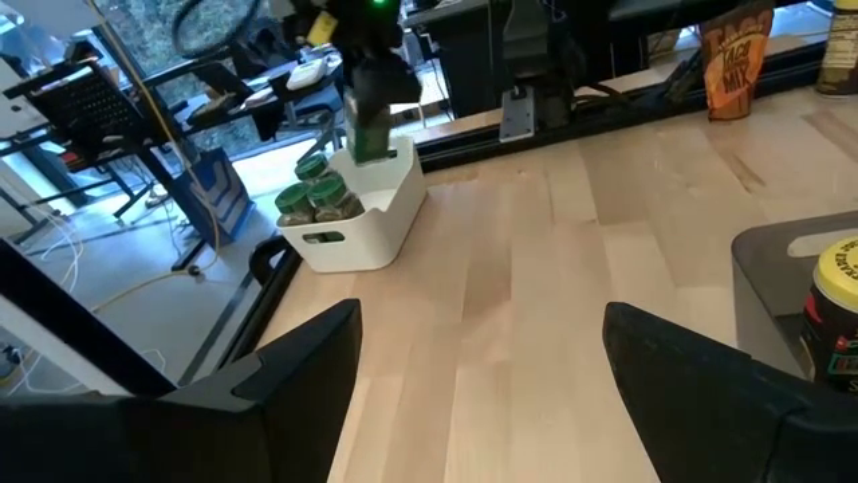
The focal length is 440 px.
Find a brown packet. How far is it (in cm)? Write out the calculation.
Location: (733, 32)
Endpoints: (704, 60), (763, 60)
Apparent size = 763 − 704 = 59 px
Real size ≈ 6.5 cm
Depth = focal length × real size / apparent size = 440 × 6.5 / 59 = 48.5 cm
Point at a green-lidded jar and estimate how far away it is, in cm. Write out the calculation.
Location: (338, 205)
Endpoints: (327, 177), (341, 219)
Apparent size = √((341 − 327)² + (219 − 177)²) = 44 px
Real size ≈ 5.0 cm
Depth = focal length × real size / apparent size = 440 × 5.0 / 44 = 50.0 cm
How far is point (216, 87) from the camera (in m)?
2.19
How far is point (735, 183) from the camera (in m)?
0.44
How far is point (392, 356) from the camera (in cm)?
41.3
